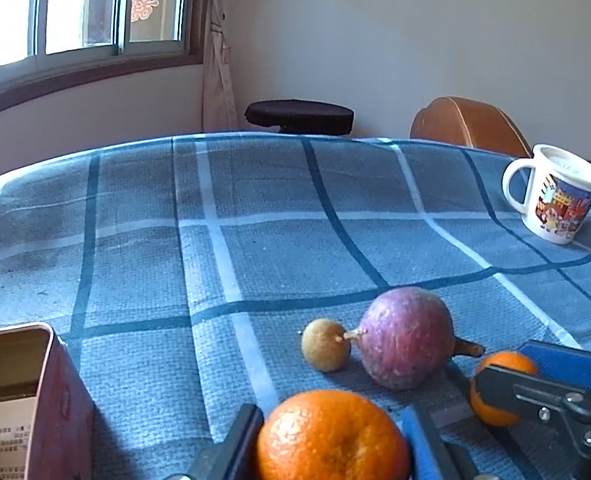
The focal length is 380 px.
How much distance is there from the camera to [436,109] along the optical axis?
154.2 centimetres

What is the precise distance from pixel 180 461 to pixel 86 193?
250 millimetres

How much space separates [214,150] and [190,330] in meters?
0.193

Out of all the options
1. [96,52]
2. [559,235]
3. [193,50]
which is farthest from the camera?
[193,50]

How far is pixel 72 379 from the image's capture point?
5.26 inches

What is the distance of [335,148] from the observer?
0.379m

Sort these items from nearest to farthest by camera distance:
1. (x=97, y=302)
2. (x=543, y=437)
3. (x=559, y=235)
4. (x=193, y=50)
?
(x=543, y=437)
(x=97, y=302)
(x=559, y=235)
(x=193, y=50)

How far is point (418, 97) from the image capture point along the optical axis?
7.237 ft

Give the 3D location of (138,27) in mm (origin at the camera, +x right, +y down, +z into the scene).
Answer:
(-818, -1136, 1586)

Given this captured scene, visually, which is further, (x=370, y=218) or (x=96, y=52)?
(x=96, y=52)

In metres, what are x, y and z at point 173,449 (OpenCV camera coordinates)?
(-0.055, 0.086, 0.135)

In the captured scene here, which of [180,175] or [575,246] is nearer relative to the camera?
[180,175]

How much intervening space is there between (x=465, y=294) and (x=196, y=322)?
0.188 meters

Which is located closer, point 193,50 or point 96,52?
point 96,52

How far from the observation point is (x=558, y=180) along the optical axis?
1.086 ft

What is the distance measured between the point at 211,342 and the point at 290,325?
4.7 centimetres

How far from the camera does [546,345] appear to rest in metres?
0.146

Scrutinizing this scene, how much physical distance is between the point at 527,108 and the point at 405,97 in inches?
32.57

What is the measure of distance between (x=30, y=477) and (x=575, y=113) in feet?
9.439

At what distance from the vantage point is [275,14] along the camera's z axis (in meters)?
2.132

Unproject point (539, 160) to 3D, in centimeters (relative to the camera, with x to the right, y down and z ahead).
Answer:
(26.8, -10.5, 35.2)

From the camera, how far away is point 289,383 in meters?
0.173

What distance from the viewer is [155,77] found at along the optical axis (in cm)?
168.5
